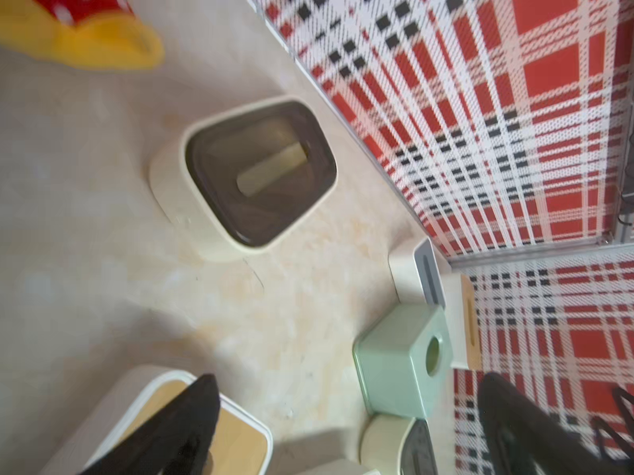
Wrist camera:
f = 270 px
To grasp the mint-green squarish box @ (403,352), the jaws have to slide right.
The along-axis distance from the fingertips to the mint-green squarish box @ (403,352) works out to 0.219 metres.
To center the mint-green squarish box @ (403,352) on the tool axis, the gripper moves 0.083 metres right and 0.234 metres down.
